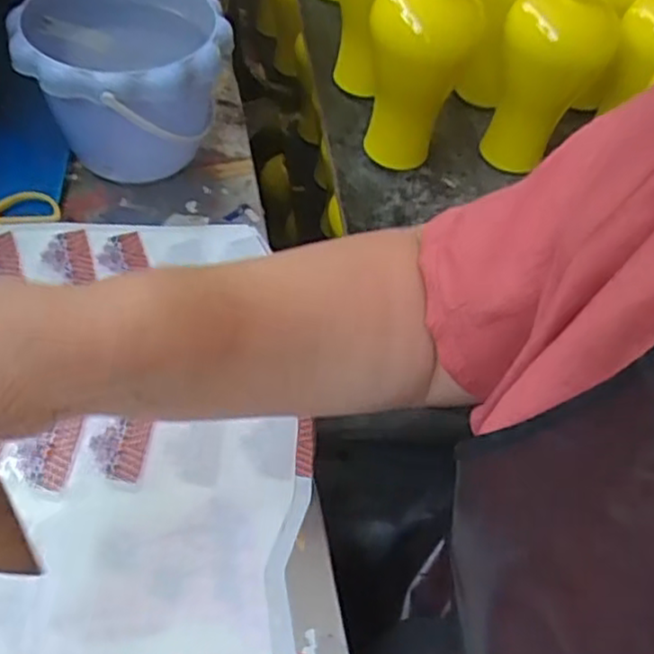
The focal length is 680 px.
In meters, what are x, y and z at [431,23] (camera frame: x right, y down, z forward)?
(0.091, -0.264, 0.614)

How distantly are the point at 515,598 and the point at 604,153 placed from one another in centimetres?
16.3

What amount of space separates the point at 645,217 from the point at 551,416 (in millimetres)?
79

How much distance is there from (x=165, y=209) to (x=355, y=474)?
261 millimetres

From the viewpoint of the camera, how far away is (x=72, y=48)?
1.844 ft

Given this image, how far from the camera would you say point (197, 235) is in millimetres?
539

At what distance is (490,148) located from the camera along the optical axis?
0.765 meters

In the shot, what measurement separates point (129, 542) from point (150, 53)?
0.420 metres

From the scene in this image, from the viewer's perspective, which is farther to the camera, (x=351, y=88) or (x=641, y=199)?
(x=351, y=88)

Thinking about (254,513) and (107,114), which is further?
(107,114)

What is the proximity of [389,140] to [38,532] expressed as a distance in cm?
56.6

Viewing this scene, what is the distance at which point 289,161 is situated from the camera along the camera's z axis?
4.042ft

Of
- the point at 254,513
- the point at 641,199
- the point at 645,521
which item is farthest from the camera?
the point at 254,513

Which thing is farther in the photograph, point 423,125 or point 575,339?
point 423,125

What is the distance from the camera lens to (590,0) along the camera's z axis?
0.645 m

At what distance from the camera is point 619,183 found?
244 millimetres

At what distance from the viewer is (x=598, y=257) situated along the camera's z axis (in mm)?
250

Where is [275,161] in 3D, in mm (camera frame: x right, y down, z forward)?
(-91, -291, 1218)

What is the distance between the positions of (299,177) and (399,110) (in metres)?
0.536

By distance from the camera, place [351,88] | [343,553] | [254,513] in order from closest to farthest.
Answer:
[254,513]
[343,553]
[351,88]

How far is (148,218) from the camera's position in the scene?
21.38 inches

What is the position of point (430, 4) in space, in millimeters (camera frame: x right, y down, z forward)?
(88, -275, 603)

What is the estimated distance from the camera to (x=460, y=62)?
0.687 meters
